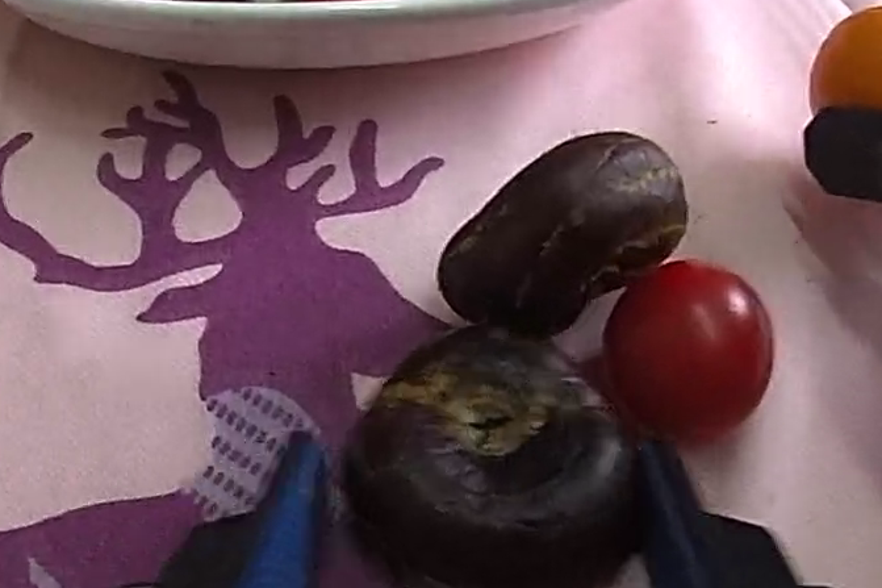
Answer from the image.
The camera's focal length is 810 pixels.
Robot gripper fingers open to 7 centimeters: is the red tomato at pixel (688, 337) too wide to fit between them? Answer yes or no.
No
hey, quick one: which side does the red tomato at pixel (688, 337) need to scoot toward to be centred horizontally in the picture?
Left
